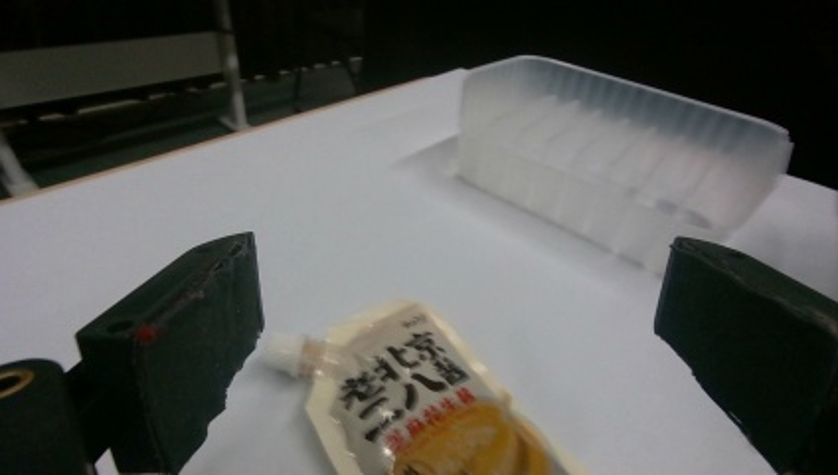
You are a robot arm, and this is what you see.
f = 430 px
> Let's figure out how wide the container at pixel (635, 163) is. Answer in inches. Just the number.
8.8
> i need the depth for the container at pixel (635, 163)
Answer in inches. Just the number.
12.5
